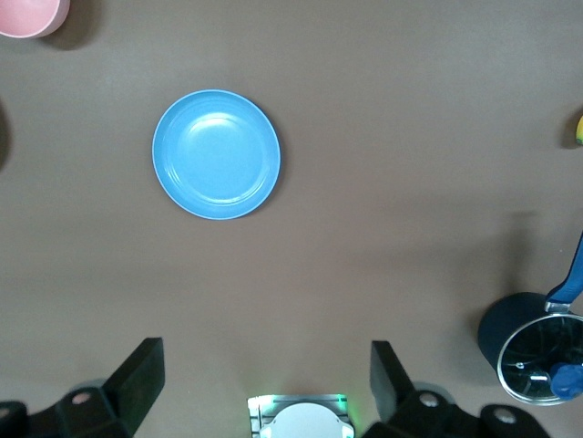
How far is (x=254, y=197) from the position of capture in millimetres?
571

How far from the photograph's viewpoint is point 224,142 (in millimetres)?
556

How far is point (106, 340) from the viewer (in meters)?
0.67

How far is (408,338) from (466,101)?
421mm

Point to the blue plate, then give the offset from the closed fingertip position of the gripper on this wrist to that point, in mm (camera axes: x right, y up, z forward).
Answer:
(217,153), offset (-111, 166, 398)

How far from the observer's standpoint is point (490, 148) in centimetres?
55.4

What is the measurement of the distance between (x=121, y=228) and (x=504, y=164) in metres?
0.65

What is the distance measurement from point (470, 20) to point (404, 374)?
561mm

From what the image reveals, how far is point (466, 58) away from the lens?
1.706 ft

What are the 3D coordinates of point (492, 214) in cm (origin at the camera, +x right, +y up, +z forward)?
(33.0, 0.9, 58.3)

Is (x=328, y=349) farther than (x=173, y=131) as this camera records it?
Yes

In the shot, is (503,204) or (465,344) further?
(465,344)

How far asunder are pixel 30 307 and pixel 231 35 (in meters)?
0.61

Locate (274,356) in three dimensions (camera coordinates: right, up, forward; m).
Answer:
(-0.036, -0.258, 0.669)

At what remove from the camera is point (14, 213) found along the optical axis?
604 mm

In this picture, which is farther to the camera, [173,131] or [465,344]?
[465,344]

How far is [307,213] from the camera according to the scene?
1.939ft

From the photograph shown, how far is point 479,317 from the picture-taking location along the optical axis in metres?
0.64
